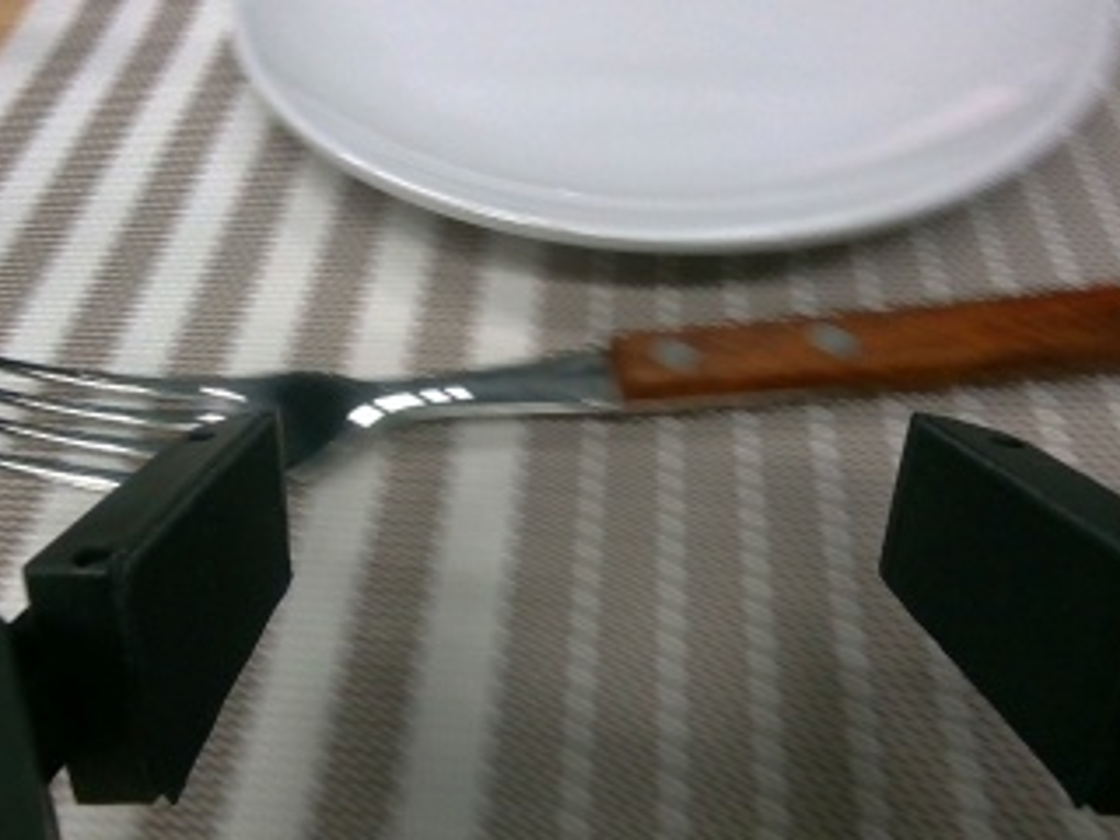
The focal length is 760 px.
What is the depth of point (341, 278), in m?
0.152
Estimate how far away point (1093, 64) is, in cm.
14.9
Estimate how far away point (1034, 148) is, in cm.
13.7
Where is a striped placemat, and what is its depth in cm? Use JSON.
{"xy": [610, 631], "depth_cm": 11.2}
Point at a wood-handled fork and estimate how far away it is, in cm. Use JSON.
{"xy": [558, 372], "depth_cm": 13.0}
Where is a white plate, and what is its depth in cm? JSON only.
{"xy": [680, 106], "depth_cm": 17.1}
